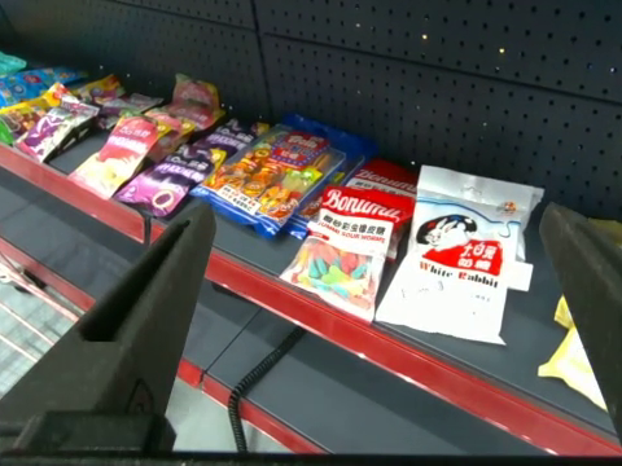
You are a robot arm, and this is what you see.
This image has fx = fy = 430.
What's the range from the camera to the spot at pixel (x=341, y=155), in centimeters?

I'd say 66.0 centimeters.

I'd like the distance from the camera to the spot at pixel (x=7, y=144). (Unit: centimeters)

About 83.0 centimeters.

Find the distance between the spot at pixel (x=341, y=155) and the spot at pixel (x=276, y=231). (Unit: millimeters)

Somewhere around 175 millimeters.

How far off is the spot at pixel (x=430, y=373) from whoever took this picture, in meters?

I'd estimate 0.460 meters.

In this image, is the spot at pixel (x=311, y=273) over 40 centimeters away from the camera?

yes

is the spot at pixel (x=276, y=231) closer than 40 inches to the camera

yes

